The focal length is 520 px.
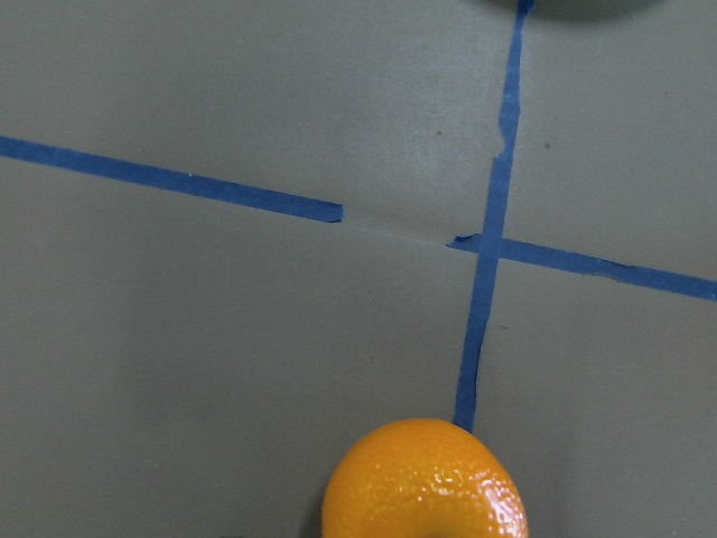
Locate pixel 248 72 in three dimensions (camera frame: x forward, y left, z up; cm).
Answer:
(27.0, 5.8, 10.2)

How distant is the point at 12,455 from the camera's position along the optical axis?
0.229 meters

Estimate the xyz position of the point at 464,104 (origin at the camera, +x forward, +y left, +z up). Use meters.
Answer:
(0.273, -0.056, 0.086)

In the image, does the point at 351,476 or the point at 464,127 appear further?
the point at 464,127

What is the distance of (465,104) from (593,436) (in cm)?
17.7

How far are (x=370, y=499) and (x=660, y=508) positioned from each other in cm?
14.7

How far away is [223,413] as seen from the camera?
0.777ft

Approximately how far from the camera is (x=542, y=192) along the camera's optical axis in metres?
0.266

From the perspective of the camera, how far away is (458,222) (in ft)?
0.853

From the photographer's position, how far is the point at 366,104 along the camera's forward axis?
0.886 ft

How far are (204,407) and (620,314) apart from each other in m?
0.205

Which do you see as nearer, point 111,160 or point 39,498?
point 39,498

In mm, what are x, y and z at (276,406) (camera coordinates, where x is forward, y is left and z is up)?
(238, 38, -64)

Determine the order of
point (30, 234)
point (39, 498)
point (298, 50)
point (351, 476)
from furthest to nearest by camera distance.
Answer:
1. point (298, 50)
2. point (30, 234)
3. point (39, 498)
4. point (351, 476)

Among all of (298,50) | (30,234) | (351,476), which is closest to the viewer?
(351,476)

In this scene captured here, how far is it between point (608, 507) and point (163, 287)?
0.232 meters

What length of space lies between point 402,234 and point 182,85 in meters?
0.138

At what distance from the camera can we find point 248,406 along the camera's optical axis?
238mm

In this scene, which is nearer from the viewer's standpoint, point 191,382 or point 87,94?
point 191,382

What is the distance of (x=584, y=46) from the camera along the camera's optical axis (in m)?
0.284

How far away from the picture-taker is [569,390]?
0.810ft

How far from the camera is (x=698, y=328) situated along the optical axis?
256mm

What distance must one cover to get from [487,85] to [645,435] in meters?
0.192
